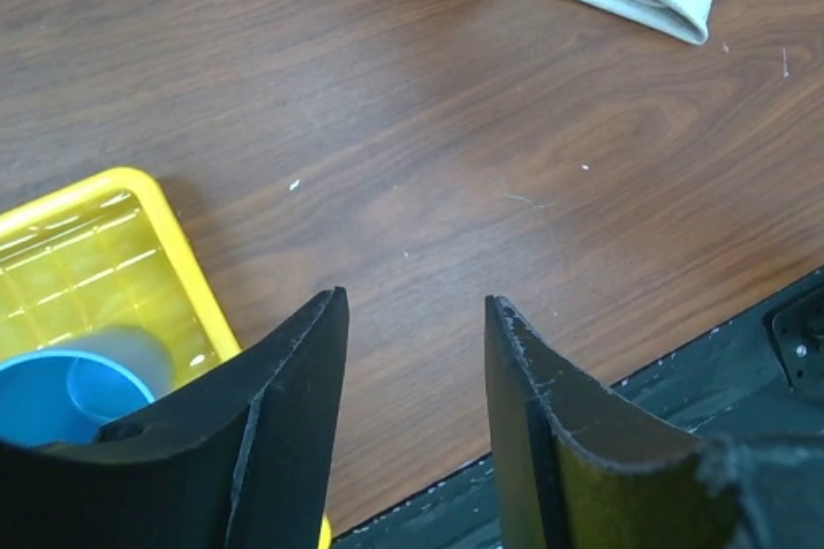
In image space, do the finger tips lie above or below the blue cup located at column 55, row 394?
above
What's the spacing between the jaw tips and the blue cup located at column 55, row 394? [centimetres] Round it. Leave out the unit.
31
